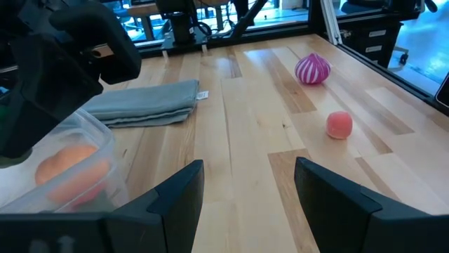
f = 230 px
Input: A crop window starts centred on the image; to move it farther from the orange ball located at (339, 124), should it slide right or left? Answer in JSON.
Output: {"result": "left"}
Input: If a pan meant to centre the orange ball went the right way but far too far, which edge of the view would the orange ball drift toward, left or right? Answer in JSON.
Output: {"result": "left"}
